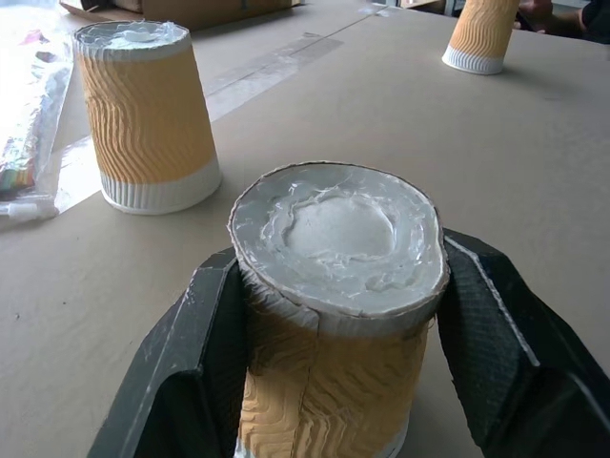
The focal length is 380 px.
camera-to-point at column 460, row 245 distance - 8.5 centimetres.
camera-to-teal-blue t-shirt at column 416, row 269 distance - Not visible.
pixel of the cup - column 334, row 314
